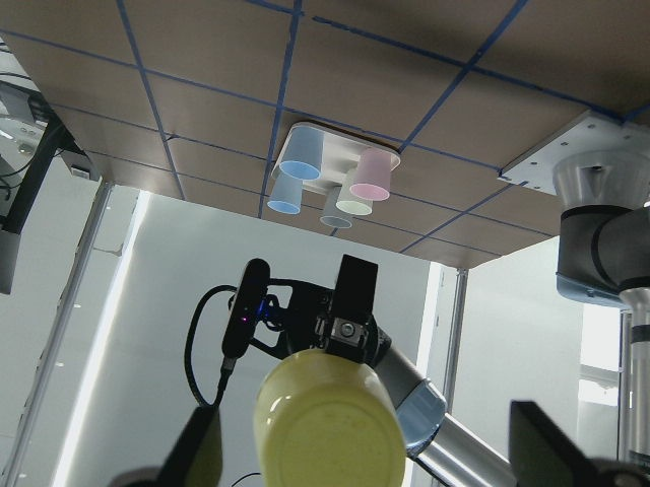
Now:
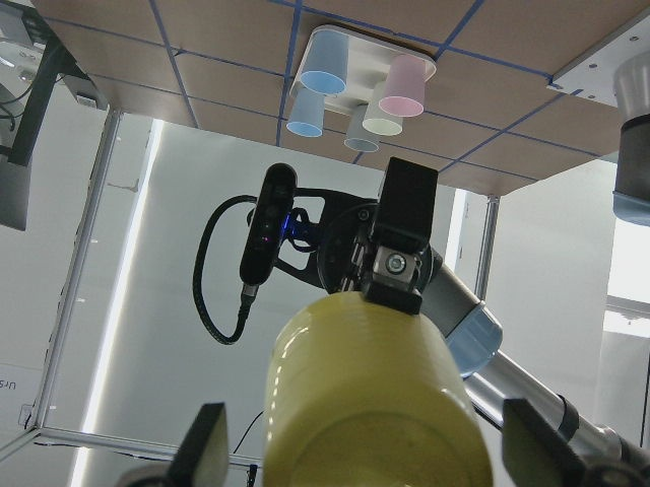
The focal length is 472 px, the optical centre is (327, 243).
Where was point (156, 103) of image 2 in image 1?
[147, 178]
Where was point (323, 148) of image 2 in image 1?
[301, 223]
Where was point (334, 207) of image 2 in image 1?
[300, 294]
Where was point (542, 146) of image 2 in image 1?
[501, 226]
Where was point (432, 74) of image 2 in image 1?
[397, 165]
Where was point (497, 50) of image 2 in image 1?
[451, 147]
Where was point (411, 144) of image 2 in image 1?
[383, 221]
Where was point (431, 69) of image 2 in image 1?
[396, 161]
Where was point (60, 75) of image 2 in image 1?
[58, 150]
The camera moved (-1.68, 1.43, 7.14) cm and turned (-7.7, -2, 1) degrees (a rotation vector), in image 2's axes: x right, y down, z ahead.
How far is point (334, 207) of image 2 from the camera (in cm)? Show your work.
In image 1: (300, 294)
Lens distortion: small
Corrected for the turn = (300, 294) rotated by (7.7, 2, -1) degrees = (317, 231)
Disparity in y = 231 − 207 = 24 px
Pixels from centre = 231 − 243 = -12 px
Depth = (focal length × move down − pixels from centre × move ahead) / disparity = (472 × 1.43 − (-12) × 7.14) / 24 = (674.96 − (-85.68)) / 24 = 760.64 / 24 = 31.7 cm
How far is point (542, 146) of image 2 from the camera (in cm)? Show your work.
In image 1: (501, 226)
Lens distortion: small
Corrected for the turn = (501, 226) rotated by (7.7, 2, -1) degrees = (522, 158)
Disparity in x = 522 − 542 = -20 px
Pixels from centre = 522 − 327 = 195 px
Depth = (focal length × move right − pixels from centre × move ahead) / disparity = (472 × (-1.68) − 195 × 7.14) / (-20) = (-792.96 − 1392.3) / (-20) = -2185.26 / (-20) = 109.3 cm
